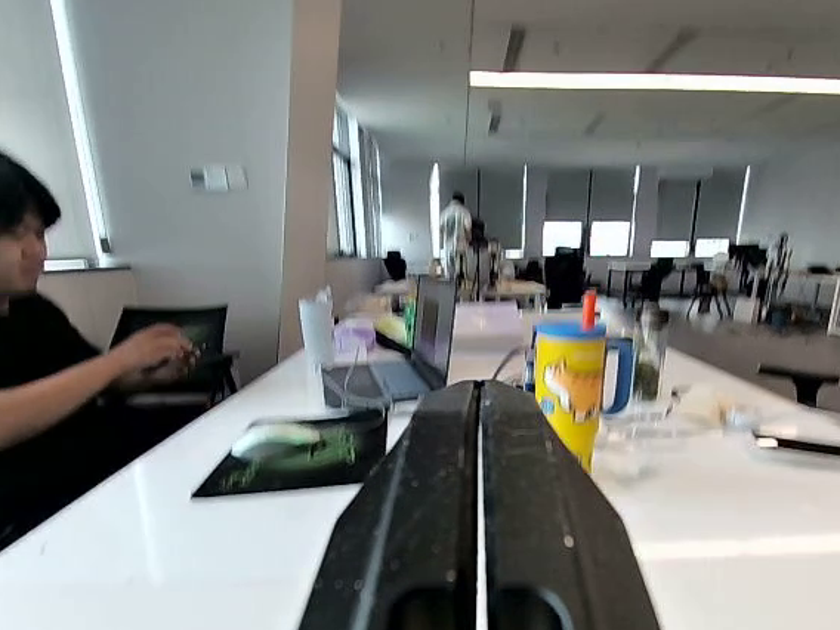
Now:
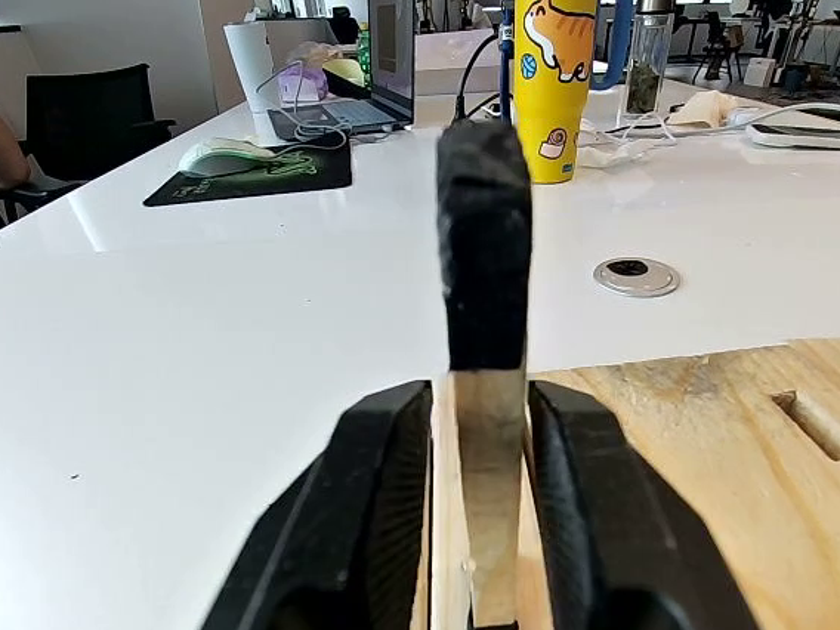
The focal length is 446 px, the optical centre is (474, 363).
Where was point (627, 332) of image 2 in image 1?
out of view
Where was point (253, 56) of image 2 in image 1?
[317, 326]
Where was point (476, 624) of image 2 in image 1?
out of view
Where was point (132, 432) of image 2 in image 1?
out of view
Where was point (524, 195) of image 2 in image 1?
moved
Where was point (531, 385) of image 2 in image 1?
moved
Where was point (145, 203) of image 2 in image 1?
[194, 495]
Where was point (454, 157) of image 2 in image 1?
moved
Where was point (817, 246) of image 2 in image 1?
out of view
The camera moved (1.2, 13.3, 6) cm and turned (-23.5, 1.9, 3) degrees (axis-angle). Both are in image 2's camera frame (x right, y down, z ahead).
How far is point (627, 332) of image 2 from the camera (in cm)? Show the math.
Same point in image 1: out of view, so can't triangulate
Depth by eye ≈ 27.3 cm
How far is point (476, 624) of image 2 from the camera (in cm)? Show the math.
Same point in image 1: out of view, so can't triangulate
Depth by eye ≈ 11.1 cm
